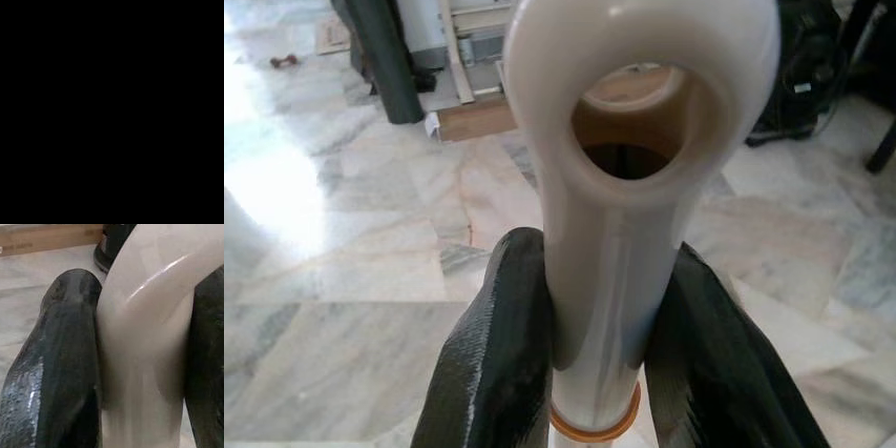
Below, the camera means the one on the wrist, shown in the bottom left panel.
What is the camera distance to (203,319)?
69 millimetres

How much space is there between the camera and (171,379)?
77mm

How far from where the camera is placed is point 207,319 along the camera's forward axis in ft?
0.23

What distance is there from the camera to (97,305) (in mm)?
75

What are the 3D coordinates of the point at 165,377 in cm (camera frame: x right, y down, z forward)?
(1.1, 0.8, 7.6)

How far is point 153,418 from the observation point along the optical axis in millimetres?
86

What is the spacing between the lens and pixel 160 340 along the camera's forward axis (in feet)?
0.22

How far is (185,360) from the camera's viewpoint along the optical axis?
0.246 feet

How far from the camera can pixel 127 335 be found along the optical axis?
68mm

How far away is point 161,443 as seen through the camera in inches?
3.71
